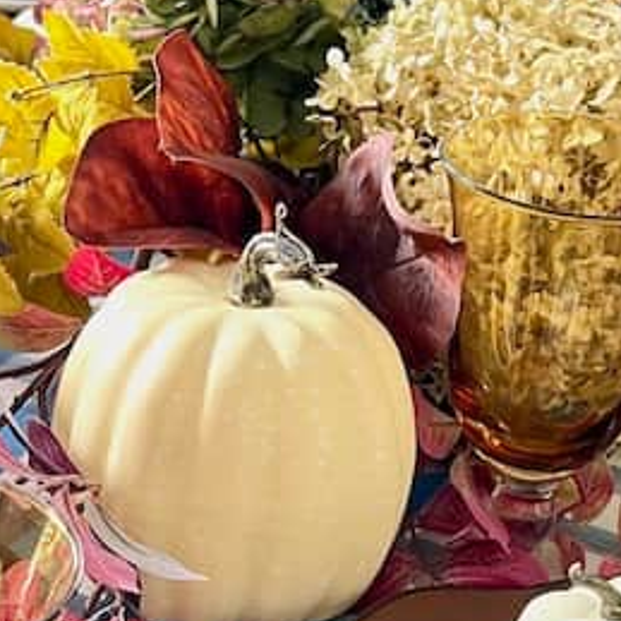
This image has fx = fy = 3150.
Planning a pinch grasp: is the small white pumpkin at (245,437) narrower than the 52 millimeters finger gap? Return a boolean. False
